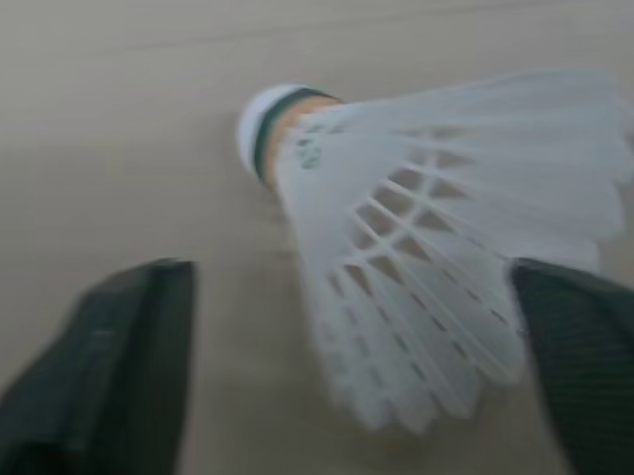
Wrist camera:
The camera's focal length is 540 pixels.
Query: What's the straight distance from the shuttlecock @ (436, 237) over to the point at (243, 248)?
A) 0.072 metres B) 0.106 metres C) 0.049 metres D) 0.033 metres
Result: C)
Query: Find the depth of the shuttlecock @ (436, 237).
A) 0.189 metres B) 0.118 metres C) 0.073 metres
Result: B)
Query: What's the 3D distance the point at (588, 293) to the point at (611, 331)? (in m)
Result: 0.008 metres
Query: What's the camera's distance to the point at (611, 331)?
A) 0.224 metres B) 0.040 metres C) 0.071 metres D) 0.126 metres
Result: C)
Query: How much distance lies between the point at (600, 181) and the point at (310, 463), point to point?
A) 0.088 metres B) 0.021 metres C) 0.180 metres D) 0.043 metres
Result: A)
